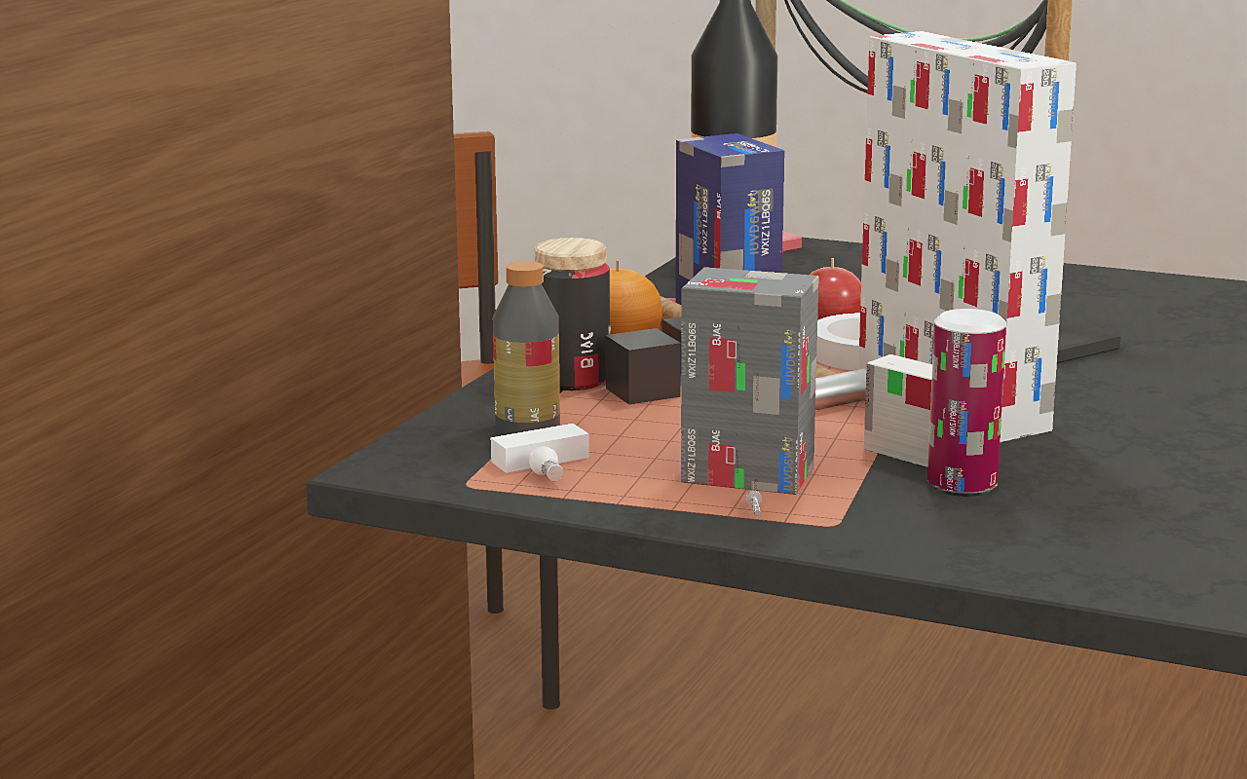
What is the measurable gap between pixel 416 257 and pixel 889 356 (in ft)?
3.016

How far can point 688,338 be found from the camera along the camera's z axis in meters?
1.512

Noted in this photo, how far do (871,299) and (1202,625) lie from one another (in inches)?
20.96

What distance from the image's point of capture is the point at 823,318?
1.887 m

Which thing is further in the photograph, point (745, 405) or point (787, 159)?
point (787, 159)

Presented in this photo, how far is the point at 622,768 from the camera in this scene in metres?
3.023

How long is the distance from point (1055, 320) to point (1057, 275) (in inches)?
1.50

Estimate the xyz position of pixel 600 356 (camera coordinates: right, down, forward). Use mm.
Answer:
(-20, -28, 1761)

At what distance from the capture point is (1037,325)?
1.617 m

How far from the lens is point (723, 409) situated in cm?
152.1

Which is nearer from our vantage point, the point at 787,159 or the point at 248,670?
the point at 248,670

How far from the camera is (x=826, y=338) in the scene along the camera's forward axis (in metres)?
1.827

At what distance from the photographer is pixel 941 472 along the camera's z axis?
59.83 inches

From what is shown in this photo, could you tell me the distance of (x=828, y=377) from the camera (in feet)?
5.615

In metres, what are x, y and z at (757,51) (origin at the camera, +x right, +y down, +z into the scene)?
(0.134, -0.338, 2.018)

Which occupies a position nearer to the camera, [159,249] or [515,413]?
[515,413]

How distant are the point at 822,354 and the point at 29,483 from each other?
2.359ft
